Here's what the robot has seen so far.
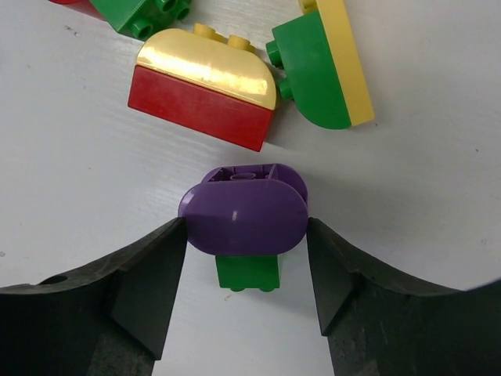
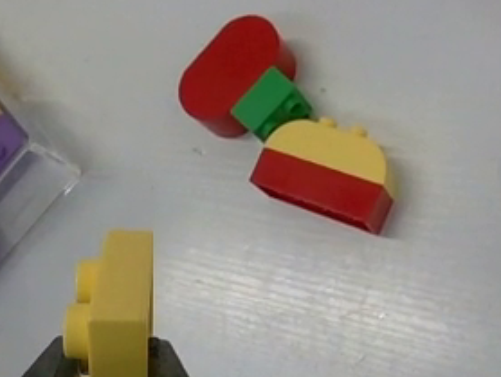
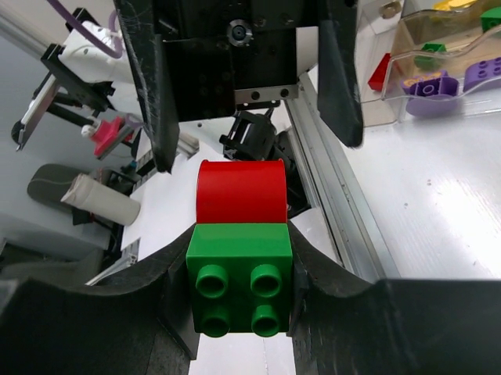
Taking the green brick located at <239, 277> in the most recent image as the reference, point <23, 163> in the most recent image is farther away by 90.5 inches.
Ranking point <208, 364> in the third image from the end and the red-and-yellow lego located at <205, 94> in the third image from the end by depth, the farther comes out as point <208, 364> in the third image from the end.
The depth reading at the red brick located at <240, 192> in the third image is 4.2 inches.
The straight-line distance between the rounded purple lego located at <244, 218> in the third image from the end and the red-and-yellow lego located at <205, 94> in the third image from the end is 2.2 inches.
